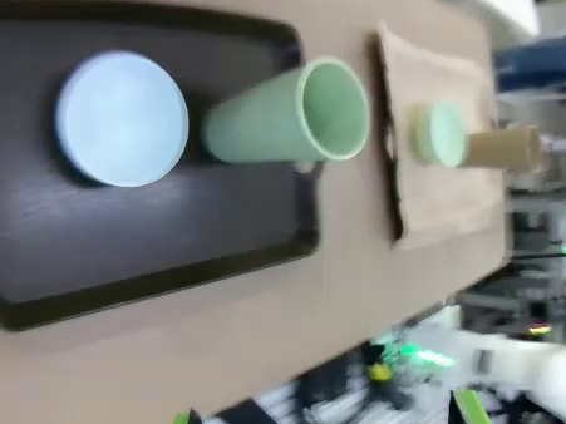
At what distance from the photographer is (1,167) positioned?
34.1cm

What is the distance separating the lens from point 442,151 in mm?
737

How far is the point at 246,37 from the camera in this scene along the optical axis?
0.537m

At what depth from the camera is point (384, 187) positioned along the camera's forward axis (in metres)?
0.769

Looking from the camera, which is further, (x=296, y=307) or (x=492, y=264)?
(x=492, y=264)

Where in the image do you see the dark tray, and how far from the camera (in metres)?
[139,254], 0.447 metres

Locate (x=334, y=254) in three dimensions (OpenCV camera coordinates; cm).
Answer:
(7.9, 6.4, 69.7)

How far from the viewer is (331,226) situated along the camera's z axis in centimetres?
68.7

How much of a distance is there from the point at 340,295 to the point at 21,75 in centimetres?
55.2

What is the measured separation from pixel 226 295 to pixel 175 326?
3.16 inches

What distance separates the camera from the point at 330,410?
0.853m

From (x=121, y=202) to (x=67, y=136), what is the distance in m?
0.097

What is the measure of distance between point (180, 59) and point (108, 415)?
1.281 feet

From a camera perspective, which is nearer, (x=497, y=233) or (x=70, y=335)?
(x=70, y=335)

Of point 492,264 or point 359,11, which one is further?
point 492,264

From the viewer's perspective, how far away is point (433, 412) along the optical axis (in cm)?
102.0

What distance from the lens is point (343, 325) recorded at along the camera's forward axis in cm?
71.7

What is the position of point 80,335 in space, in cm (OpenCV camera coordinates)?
(-19.7, 11.7, 40.0)
